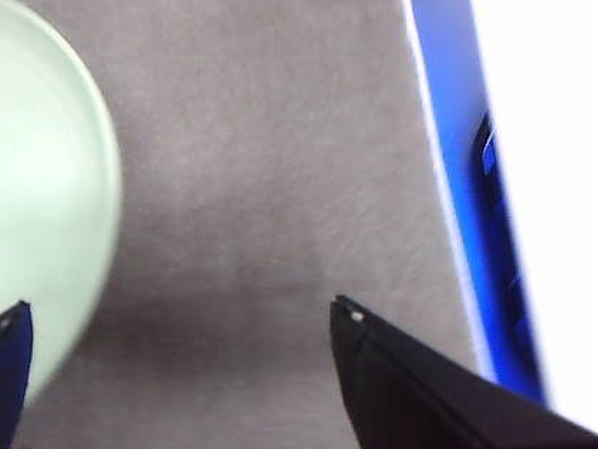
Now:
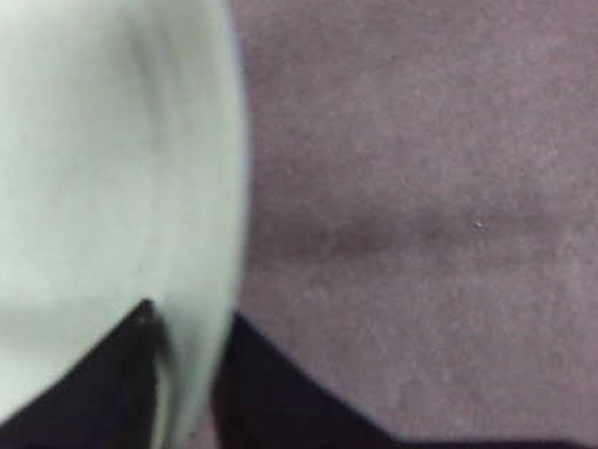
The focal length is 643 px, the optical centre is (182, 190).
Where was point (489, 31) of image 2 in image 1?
[292, 129]
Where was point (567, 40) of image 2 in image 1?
[338, 140]
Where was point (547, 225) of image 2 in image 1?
[316, 265]
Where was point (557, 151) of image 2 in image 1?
[326, 213]
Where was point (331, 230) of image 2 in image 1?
[169, 263]
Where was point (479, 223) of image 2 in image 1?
[273, 262]
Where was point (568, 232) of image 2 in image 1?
[329, 270]
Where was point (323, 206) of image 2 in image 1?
[165, 244]
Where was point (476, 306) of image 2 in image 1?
[265, 325]
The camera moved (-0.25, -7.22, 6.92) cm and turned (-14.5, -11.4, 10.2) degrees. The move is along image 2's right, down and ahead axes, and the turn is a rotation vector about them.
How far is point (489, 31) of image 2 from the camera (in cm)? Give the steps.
Match in image 1: (292, 129)
Lens distortion: small
Corrected for the turn = (292, 129) rotated by (14.5, 11.4, -10.2) degrees = (412, -85)
Parallax in y = -85 - 31 = -116 px
Pixels from centre = -85 - 190 = -275 px
Depth = (focal length * move down - pixels from centre * move ahead) / parallax = (643 * (-7.22) - (-275) * 6.92) / (-116) = (-4642.46 - (-1903)) / (-116) = -2739.46 / (-116) = 23.6 cm
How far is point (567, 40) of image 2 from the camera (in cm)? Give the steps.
Match in image 1: (338, 140)
Lens distortion: small
Corrected for the turn = (338, 140) rotated by (14.5, 11.4, -10.2) degrees = (468, -85)
Parallax in y = -85 - 40 = -125 px
Pixels from centre = -85 - 190 = -275 px
Depth = (focal length * move down - pixels from centre * move ahead) / parallax = (643 * (-7.22) - (-275) * 6.92) / (-125) = (-4642.46 - (-1903)) / (-125) = -2739.46 / (-125) = 21.9 cm
